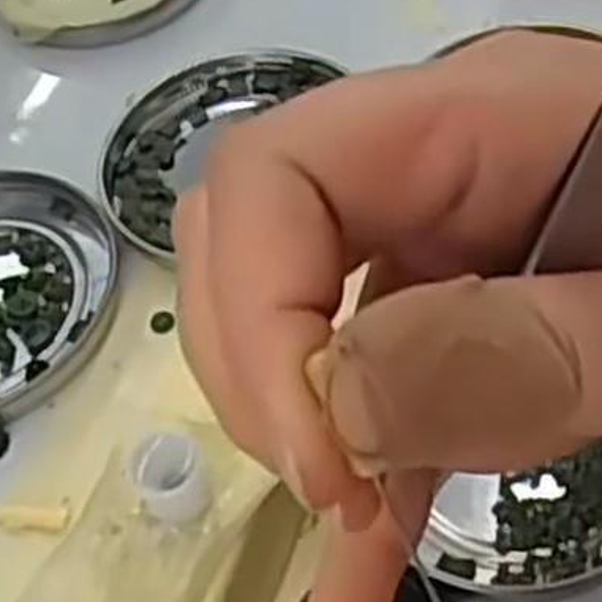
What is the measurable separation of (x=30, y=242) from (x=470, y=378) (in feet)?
0.711

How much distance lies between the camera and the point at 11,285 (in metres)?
0.330

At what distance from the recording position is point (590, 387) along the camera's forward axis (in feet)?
0.488

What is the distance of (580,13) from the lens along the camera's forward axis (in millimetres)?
378

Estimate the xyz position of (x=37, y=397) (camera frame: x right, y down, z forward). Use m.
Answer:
(-0.064, 0.023, 0.308)

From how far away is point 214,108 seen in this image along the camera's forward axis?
36.0cm

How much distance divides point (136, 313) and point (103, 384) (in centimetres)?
2.2

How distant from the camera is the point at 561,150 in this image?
6.05 inches

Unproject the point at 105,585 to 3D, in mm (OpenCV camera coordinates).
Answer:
(-37, 53, 242)

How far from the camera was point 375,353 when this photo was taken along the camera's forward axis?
5.33 inches

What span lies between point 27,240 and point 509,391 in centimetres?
21.8

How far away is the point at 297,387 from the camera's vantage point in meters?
0.144

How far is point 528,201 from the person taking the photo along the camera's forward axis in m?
0.159

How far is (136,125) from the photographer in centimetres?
36.1

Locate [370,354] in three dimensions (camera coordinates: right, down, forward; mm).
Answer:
(8, 6, 135)
